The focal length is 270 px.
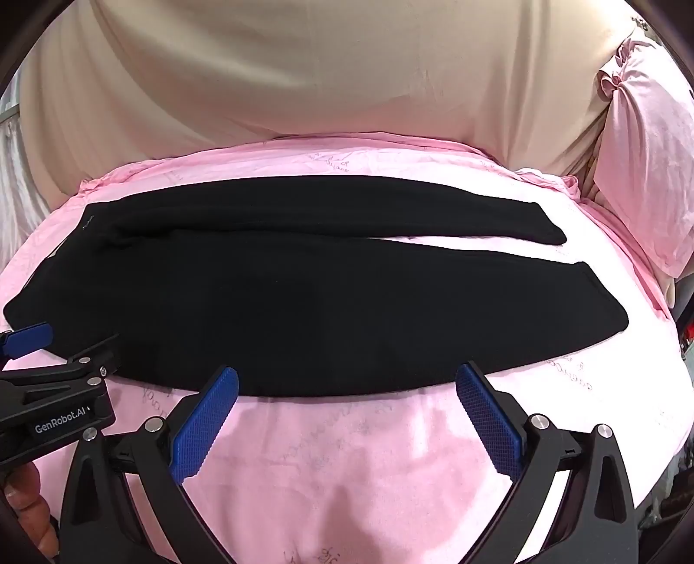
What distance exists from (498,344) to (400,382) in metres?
0.087

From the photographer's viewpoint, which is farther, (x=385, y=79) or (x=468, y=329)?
(x=385, y=79)

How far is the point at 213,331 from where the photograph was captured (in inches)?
7.21

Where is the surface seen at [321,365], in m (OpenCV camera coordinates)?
(-0.019, 0.048, 0.174)

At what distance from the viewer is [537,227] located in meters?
0.294

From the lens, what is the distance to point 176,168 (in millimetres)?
537

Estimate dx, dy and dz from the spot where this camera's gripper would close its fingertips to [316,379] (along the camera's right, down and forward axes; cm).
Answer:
(-2.3, 1.9, 3.9)

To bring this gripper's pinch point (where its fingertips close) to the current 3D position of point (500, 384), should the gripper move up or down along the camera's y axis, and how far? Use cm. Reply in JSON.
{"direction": "down", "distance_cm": 3.0}

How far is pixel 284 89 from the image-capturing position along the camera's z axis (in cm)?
42.6

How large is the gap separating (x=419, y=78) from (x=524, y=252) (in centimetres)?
40.3

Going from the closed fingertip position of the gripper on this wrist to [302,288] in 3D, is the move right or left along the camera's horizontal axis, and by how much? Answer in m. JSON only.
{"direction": "left", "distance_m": 0.038}

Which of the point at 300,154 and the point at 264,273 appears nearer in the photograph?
the point at 264,273

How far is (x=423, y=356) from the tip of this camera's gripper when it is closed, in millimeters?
72

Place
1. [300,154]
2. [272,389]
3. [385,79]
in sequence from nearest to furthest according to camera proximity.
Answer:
1. [272,389]
2. [385,79]
3. [300,154]

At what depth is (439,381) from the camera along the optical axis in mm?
169

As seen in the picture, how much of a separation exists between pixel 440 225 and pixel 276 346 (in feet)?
0.672

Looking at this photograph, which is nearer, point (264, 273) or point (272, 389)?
point (272, 389)

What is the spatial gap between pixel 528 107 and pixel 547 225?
1.031ft

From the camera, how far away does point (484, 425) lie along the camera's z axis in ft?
0.269

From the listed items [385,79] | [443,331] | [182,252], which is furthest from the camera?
[385,79]

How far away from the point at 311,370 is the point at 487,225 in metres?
0.250

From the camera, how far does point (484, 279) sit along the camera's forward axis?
0.748 ft

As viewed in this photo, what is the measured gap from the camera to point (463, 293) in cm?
21.7

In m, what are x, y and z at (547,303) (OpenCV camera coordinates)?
(0.195, 0.009, 0.213)

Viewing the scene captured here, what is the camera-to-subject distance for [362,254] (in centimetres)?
23.9

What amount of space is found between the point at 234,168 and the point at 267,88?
0.634 ft

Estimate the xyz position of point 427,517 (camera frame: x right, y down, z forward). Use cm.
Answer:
(4.4, 12.7, 10.8)
